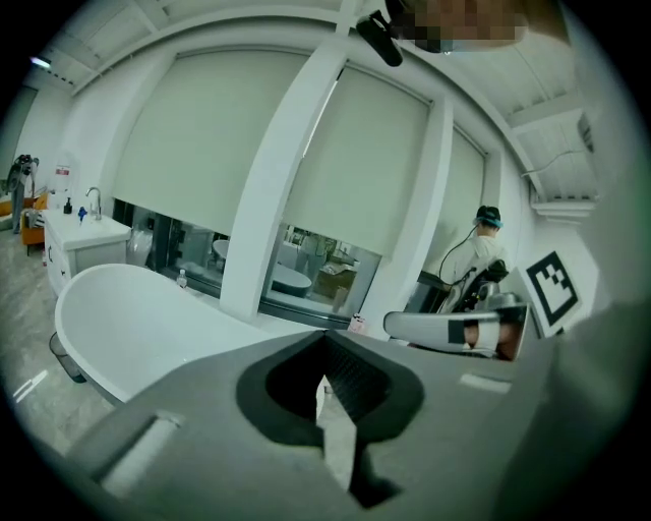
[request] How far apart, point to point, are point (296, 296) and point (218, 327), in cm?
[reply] ~69.6 centimetres.
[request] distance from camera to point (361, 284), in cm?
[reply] ~137.0 centimetres.
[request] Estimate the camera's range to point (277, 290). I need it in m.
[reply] ~1.297 metres.
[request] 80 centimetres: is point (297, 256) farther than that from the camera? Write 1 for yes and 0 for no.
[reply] 1
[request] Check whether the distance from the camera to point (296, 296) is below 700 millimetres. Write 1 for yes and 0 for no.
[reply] 0
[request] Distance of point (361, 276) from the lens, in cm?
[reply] ~135.7 centimetres.
